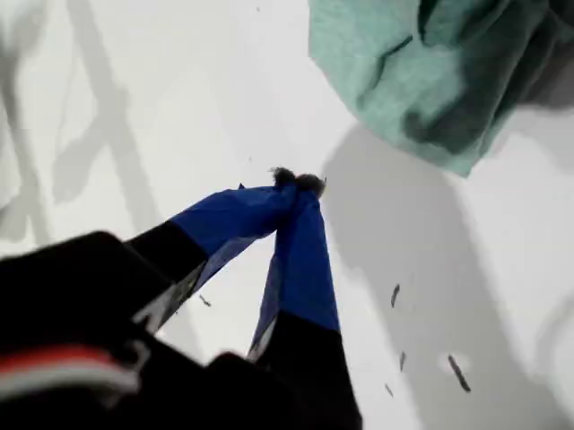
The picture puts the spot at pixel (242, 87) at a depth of 26 cm.
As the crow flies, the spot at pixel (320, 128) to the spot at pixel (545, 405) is 17 cm.
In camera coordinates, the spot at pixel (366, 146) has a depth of 22 cm.
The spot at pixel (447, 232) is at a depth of 21 cm.
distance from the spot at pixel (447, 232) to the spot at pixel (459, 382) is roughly 7 cm
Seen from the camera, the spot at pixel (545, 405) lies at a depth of 20 cm.
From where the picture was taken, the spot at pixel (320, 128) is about 23 cm away.
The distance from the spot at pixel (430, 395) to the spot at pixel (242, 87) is 20 cm.
